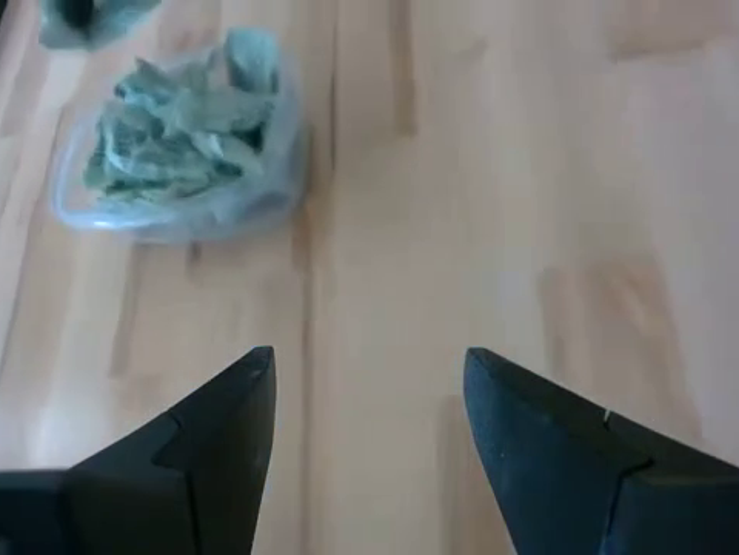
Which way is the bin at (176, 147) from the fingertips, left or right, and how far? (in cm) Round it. 8 cm to the left to line up with the bin at (176, 147).
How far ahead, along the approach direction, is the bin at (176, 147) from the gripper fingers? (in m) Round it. Something like 0.16 m.
